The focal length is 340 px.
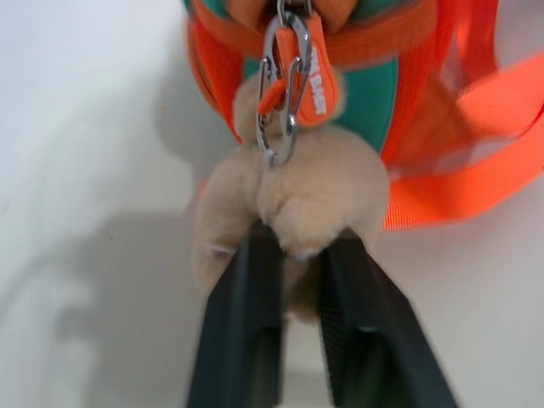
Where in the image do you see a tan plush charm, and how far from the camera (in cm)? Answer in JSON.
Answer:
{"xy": [297, 187], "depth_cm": 7.6}

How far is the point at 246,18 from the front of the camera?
0.077 metres

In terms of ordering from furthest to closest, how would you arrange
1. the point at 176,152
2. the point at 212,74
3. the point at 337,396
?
the point at 176,152 → the point at 212,74 → the point at 337,396

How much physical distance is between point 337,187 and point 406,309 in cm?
3.0

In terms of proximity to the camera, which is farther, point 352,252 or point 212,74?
point 212,74

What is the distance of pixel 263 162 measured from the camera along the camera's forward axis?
0.083m

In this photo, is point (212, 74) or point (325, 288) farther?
point (212, 74)

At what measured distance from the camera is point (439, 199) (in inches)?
4.80

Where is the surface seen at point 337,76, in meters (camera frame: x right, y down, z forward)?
(0.016, -0.032, 0.083)

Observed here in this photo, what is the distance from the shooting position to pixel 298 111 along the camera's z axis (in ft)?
0.246

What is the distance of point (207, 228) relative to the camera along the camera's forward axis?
0.304 feet

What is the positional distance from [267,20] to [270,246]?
0.168ft

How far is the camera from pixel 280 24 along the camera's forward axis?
0.071m

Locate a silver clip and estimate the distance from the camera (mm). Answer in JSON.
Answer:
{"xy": [286, 93], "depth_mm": 74}

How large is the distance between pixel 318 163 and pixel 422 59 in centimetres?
4.2

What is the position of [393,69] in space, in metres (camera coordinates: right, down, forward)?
(0.032, -0.036, 0.087)

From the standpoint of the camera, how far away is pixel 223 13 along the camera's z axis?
8.4cm

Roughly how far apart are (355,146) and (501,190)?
0.072m

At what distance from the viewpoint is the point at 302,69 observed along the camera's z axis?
0.071 metres
